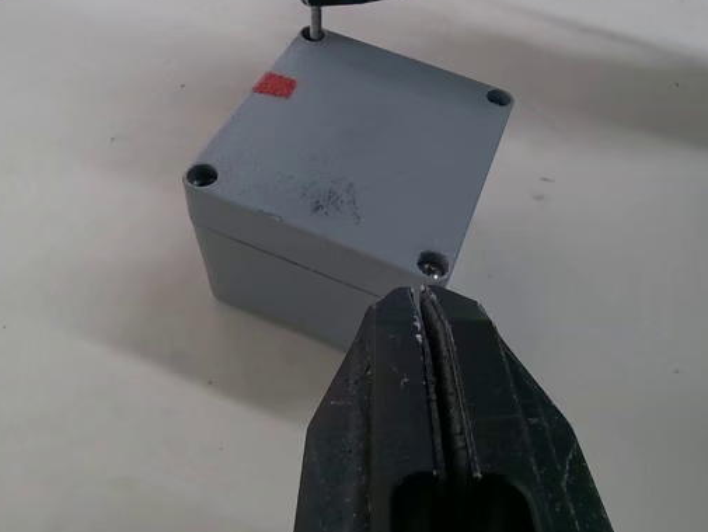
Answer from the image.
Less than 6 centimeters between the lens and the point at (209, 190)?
Nope

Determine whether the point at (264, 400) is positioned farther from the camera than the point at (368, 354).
Yep

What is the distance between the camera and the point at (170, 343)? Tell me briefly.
16.9 centimeters or so.

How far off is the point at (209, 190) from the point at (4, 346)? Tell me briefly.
Approximately 8.4 centimeters.

